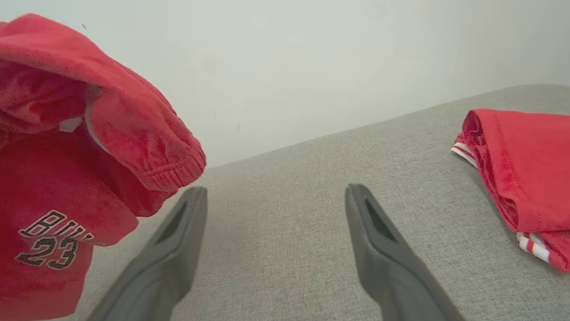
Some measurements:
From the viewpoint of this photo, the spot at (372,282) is 8.4 cm away.
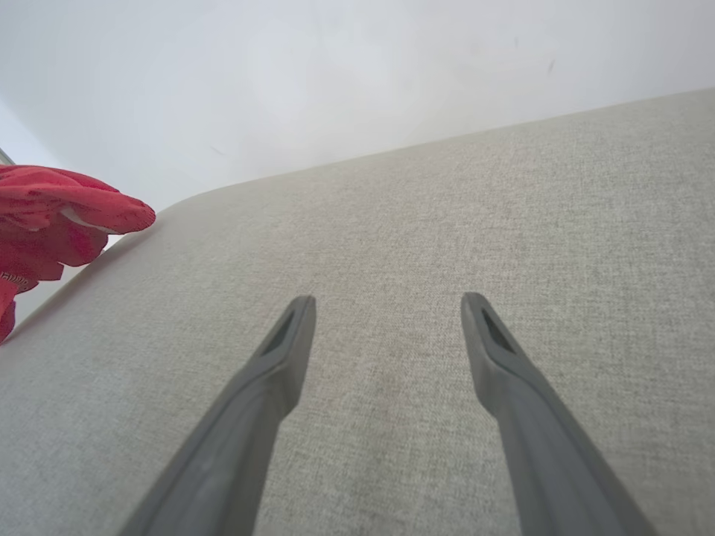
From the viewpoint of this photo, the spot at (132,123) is 75.6 cm away.
